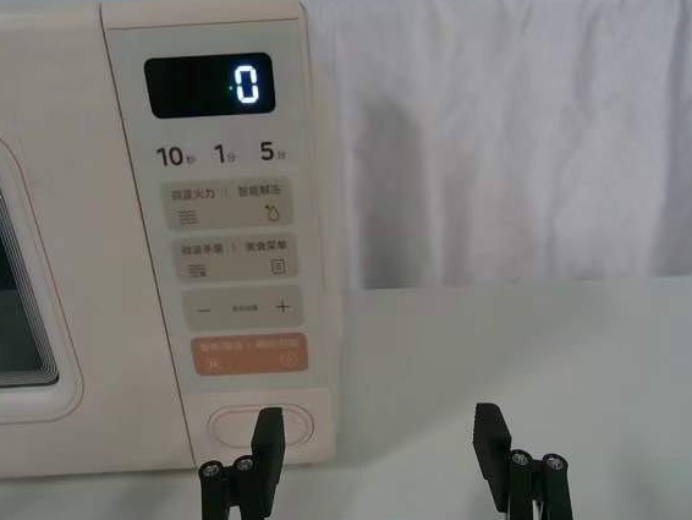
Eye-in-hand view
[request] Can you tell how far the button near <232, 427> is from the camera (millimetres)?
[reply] 265
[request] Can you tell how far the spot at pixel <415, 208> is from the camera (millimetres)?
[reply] 572
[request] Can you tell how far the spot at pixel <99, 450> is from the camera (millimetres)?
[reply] 272
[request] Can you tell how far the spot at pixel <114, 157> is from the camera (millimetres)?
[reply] 212
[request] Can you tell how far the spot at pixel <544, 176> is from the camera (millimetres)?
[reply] 557
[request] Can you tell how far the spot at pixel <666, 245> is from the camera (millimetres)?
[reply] 580
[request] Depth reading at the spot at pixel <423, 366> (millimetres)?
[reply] 380
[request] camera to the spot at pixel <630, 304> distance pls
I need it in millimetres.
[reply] 457
